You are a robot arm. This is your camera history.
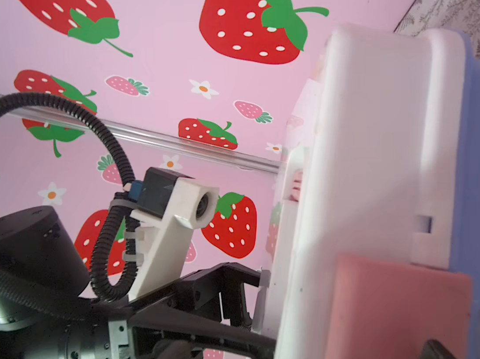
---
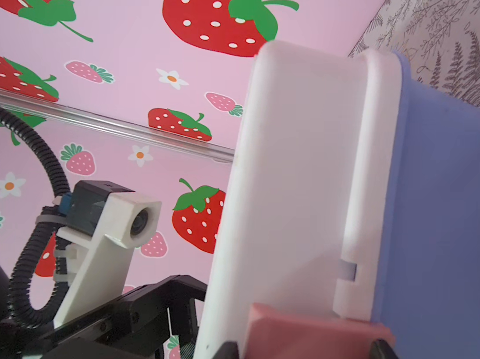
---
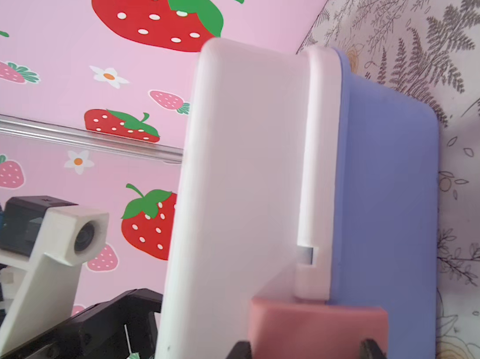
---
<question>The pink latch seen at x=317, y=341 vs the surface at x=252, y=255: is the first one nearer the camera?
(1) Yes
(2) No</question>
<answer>(1)</answer>
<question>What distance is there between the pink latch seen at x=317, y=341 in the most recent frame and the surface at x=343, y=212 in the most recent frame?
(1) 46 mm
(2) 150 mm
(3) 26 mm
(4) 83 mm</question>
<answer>(1)</answer>
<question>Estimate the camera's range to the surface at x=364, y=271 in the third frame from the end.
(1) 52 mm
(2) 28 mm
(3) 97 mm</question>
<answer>(3)</answer>
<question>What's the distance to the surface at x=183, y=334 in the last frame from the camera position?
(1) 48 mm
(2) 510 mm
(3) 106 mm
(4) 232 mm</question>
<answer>(3)</answer>
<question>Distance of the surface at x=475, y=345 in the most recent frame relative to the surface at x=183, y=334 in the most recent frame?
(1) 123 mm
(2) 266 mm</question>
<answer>(1)</answer>
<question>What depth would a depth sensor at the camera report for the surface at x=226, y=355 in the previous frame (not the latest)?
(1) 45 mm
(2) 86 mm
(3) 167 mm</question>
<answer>(2)</answer>
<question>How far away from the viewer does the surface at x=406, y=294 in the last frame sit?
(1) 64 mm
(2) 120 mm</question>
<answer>(2)</answer>
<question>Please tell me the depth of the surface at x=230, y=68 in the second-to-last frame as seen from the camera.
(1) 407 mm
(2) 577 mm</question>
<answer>(2)</answer>
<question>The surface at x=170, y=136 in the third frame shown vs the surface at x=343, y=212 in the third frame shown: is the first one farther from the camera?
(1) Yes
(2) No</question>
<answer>(1)</answer>
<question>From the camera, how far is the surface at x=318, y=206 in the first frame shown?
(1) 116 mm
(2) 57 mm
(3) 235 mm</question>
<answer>(1)</answer>
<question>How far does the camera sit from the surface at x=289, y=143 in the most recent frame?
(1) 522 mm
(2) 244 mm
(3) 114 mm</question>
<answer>(3)</answer>
